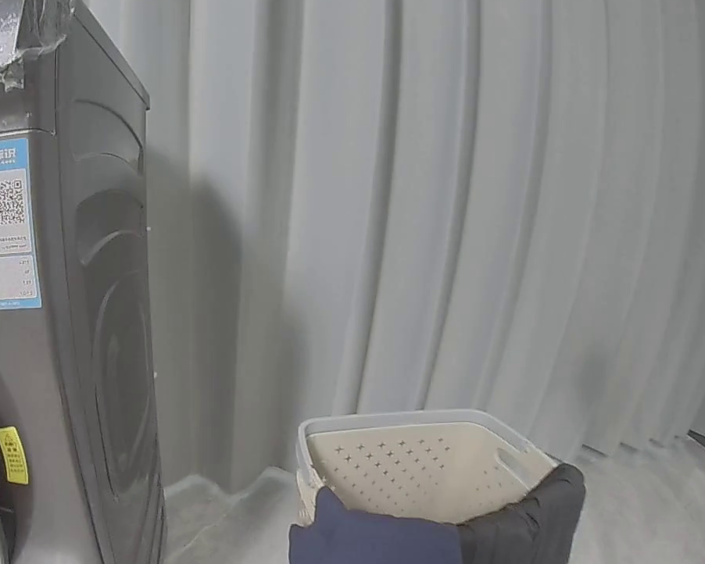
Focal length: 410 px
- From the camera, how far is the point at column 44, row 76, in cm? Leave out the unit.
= 20.0
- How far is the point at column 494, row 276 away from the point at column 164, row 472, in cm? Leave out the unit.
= 90.2
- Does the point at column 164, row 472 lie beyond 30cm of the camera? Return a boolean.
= true
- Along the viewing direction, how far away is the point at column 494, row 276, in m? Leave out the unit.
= 0.973
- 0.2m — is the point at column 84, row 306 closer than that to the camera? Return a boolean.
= false
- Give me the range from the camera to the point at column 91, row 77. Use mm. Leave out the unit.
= 287
